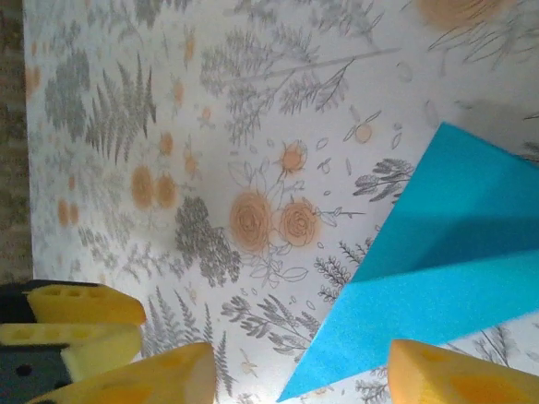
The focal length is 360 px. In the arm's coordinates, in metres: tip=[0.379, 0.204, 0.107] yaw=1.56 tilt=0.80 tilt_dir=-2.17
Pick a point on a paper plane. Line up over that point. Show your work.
Paper plane: pixel (461, 263)
Spot straight below the gripper: (426, 295)
Gap right in the image ≈ 0.015 m
Gap up in the image ≈ 0.016 m
Image right, in the arm's axes = (cos(yaw), sin(yaw)) = (cos(1.56), sin(1.56)) = (0.011, 1.000)
Image up, in the arm's axes = (-sin(yaw), cos(yaw)) = (-1.000, 0.011)
Move = gap right × image right + gap up × image up = 0.015 × (0.011, 1.000) + 0.016 × (-1.000, 0.011) = (-0.016, 0.015) m
Target = tip + move = (0.379, 0.204) + (-0.016, 0.015) = (0.363, 0.219) m
Distance to move = √((-0.016)² + 0.015²) = 0.022 m
Lined up to begin with (within 0.02 m)? 0.022 ≥ 0.02, so no
